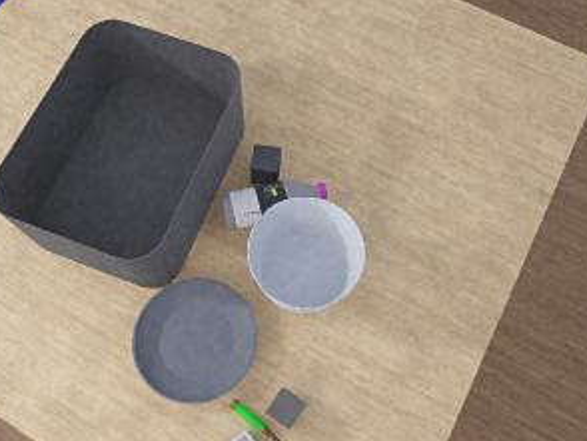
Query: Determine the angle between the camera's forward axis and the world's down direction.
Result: 22 deg
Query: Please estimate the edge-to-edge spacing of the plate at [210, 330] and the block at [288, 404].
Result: 5.8 centimetres
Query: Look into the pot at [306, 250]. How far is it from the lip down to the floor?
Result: 11.9 centimetres
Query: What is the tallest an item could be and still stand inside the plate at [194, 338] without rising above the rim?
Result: 2.2 centimetres
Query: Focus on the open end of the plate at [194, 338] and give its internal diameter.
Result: 19.5 centimetres
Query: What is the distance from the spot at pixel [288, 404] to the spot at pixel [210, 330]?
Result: 18.0 centimetres
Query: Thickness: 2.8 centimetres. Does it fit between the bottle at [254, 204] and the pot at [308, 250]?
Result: no
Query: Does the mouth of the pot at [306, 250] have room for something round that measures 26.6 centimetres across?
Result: no
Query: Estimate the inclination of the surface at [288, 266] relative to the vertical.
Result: 90 deg
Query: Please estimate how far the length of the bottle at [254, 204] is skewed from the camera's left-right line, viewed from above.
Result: 15 deg
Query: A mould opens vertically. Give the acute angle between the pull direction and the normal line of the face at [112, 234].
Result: 0 deg
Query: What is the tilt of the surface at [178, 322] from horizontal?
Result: 1 deg
